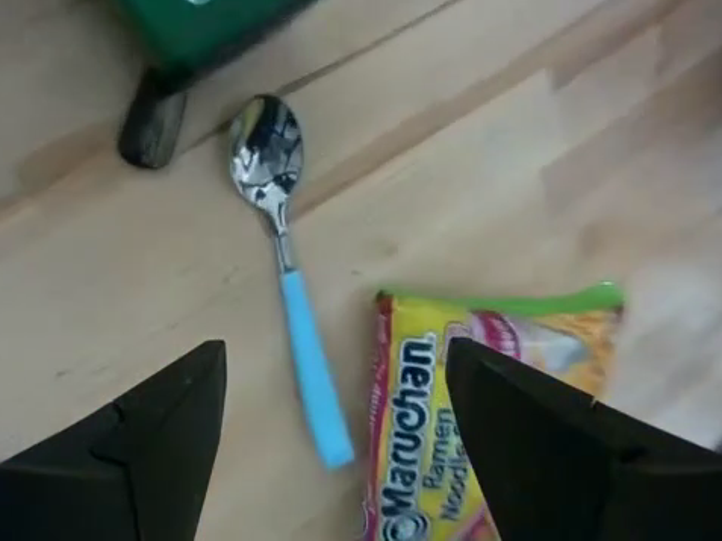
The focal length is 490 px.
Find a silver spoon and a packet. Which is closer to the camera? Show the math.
Silver spoon: pixel (265, 131), depth: about 17.2 cm
Packet: pixel (548, 331), depth: about 20.7 cm
Compare the depths: 17.2 < 20.7
Answer: silver spoon
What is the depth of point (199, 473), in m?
0.085
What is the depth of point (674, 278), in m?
0.297
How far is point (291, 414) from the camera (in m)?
0.216
